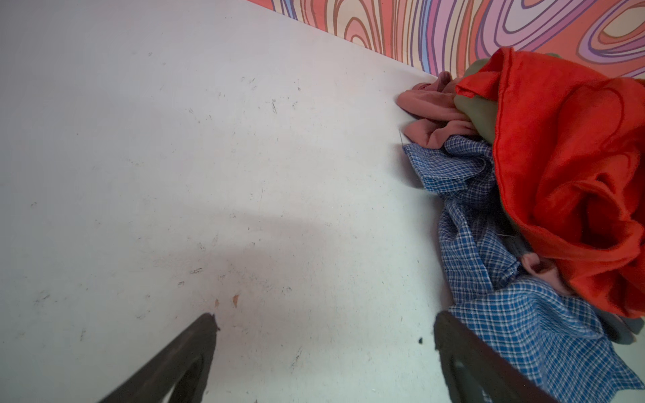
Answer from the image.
1. need distance the spot at pixel column 335, row 390 to the spot at pixel column 139, row 382
Options: 1.8 in | 5.5 in | 9.4 in | 3.2 in
5.5 in
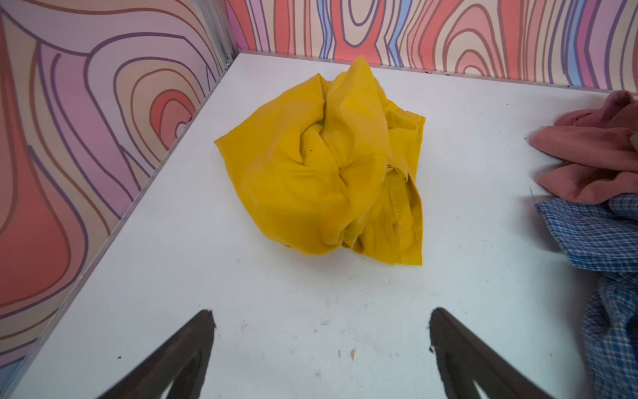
2. need distance the spot at pixel column 344, row 355 to the spot at pixel column 209, row 369
Options: 4.9 in | 7.7 in
4.9 in
